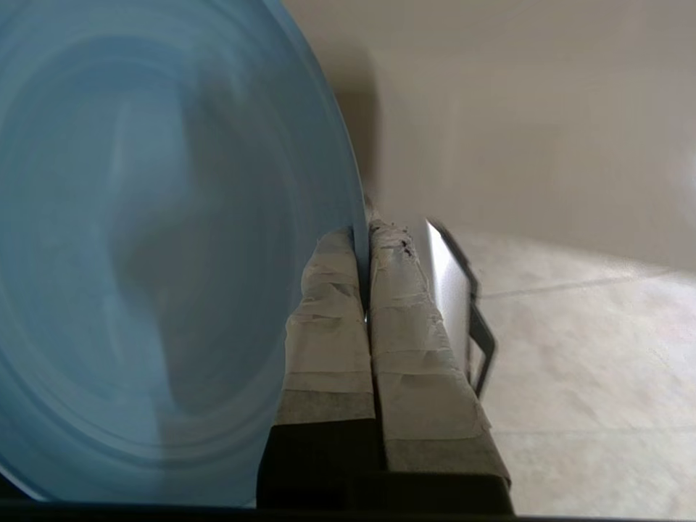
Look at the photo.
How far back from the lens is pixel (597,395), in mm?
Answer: 1041
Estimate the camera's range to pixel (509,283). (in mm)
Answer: 1049
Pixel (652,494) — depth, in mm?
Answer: 1047
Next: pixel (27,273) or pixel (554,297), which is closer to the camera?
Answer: pixel (27,273)
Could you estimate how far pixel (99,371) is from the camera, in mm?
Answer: 186
